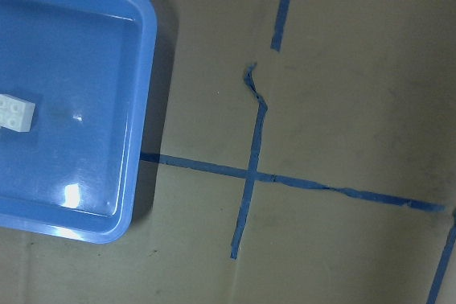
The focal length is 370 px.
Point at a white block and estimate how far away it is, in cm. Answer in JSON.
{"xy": [12, 112], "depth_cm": 39.4}
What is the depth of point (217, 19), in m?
0.385
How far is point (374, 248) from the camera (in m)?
0.432
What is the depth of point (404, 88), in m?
0.393
